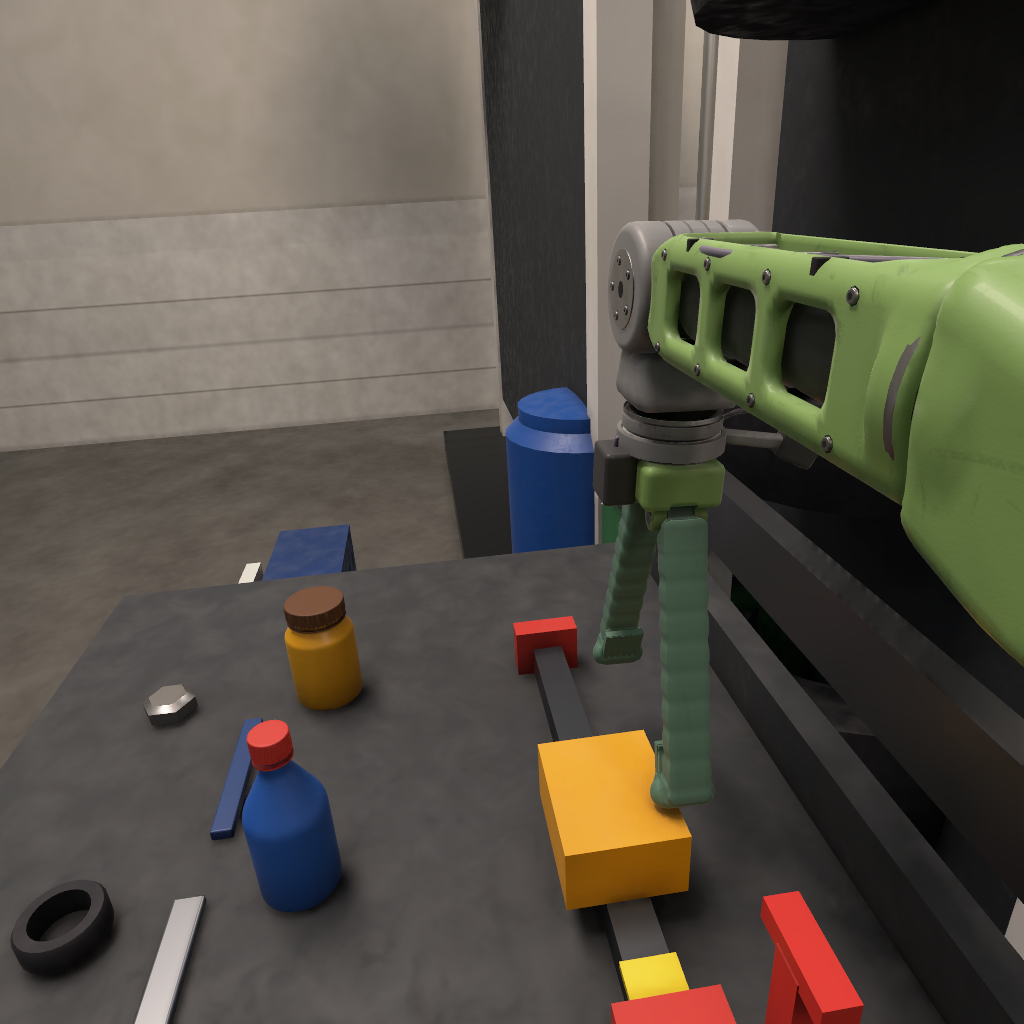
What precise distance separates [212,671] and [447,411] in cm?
448.5

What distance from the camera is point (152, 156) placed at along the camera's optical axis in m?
4.344

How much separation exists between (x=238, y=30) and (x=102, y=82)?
844 mm

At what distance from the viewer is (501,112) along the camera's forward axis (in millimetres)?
3021

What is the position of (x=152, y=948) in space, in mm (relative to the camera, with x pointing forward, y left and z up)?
(502, 251, -305)

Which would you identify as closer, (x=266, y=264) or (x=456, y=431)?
(x=456, y=431)

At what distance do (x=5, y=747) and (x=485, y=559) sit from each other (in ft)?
6.377

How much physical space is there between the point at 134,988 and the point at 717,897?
40.1 centimetres

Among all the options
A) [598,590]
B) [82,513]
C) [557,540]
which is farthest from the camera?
[82,513]

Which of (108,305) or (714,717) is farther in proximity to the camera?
(108,305)

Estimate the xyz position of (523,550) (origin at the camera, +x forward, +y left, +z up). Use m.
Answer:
(2.138, -0.034, -0.114)

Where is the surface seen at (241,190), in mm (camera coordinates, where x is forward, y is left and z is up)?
(4479, 1684, 2001)

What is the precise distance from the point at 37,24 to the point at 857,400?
5414mm

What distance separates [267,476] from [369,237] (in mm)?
1725

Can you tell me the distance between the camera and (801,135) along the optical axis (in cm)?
128.0

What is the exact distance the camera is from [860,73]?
43.38 inches

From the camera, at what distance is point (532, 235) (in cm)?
257.6

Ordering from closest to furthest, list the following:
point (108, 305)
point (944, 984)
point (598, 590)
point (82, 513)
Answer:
1. point (944, 984)
2. point (598, 590)
3. point (82, 513)
4. point (108, 305)

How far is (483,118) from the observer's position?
358.1 cm

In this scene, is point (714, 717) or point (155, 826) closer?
point (155, 826)

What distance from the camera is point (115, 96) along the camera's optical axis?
4.201 meters

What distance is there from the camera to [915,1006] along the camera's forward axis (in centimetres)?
44.1

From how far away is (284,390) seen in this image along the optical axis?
497.7 cm
